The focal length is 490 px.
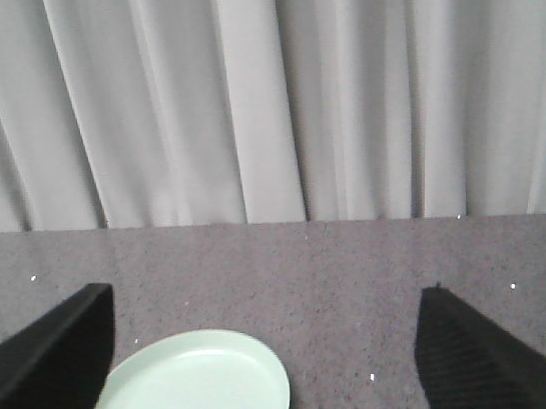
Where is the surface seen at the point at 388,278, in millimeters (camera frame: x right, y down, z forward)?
(145, 93, 622)

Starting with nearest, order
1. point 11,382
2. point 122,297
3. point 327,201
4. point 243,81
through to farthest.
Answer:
1. point 11,382
2. point 122,297
3. point 243,81
4. point 327,201

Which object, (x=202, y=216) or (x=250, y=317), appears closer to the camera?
(x=250, y=317)

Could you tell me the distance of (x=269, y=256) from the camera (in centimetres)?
71.0

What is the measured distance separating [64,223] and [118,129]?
0.217 meters

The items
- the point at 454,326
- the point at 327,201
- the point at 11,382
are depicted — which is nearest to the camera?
the point at 11,382

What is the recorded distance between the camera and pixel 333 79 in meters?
0.719

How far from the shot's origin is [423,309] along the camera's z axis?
119 millimetres

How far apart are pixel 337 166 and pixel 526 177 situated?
0.277 m

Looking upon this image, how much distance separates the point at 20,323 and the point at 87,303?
1.991 ft

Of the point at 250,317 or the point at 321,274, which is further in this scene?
the point at 321,274

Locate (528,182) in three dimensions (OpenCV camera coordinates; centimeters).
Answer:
(37.8, -3.3, 73.6)

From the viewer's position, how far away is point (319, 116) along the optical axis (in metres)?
0.752

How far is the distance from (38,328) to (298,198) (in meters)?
0.707

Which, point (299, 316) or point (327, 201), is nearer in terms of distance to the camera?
point (299, 316)

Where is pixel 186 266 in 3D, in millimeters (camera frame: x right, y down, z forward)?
(-124, 89, 710)

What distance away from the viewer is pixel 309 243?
2.400 ft

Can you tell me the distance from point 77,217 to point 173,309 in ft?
1.171

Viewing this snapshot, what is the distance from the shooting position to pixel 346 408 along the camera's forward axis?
1.459ft

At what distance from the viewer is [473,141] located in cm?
73.6

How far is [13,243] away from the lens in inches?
33.27

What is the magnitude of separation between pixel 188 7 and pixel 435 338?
0.674 meters

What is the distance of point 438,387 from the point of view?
10.9 centimetres
